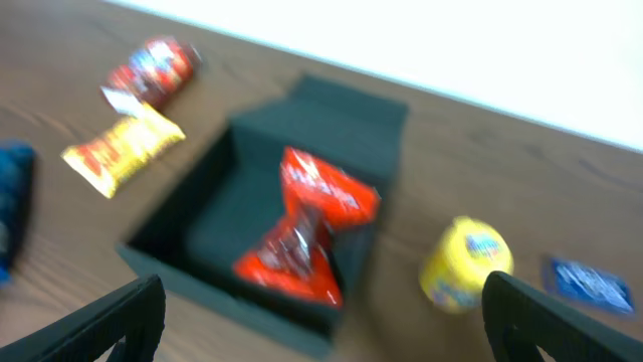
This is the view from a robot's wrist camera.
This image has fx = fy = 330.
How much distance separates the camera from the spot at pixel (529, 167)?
about 48.2 cm
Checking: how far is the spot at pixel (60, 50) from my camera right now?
about 56.1 cm
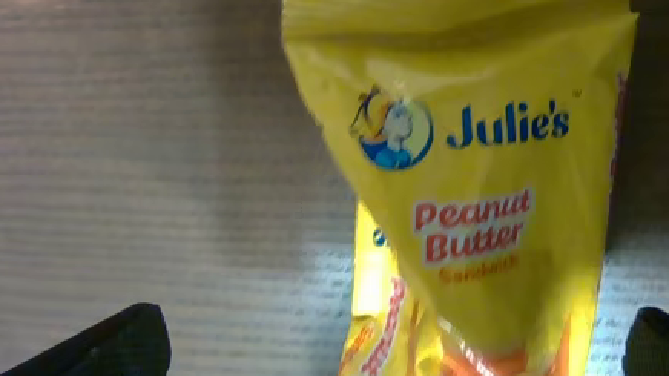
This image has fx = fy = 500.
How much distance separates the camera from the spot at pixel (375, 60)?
about 8.0 cm
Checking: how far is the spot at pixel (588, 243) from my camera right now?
about 9.0 cm
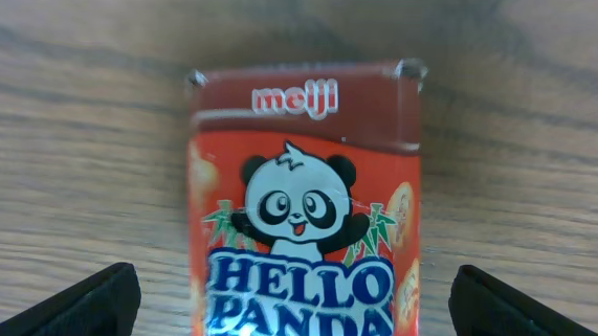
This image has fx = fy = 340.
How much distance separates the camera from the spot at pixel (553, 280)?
about 13.8 cm
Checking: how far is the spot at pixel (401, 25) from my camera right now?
about 13.8 cm
